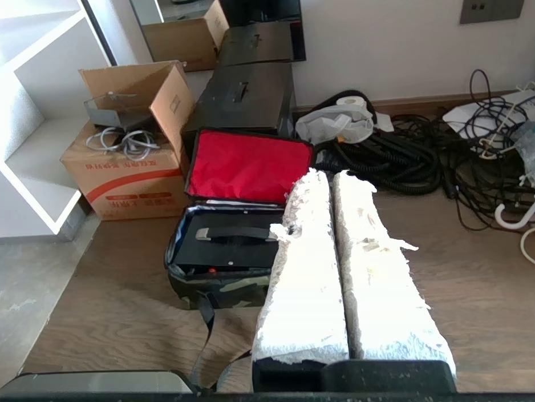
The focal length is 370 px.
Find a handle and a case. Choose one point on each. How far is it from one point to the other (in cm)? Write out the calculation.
Handle: pixel (211, 233), depth: about 81.3 cm
Case: pixel (247, 164), depth: about 89.2 cm
Offset in the image plane: about 17.4 cm
Depth offset = 89.2 - 81.3 = 7.9 cm
Total distance = sqrt(offset in the image plane^2 + depth offset^2) = sqrt(17.4^2 + 7.9^2) = 19.1 cm
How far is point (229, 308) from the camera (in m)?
0.85
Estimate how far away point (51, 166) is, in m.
1.12
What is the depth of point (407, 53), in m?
1.18
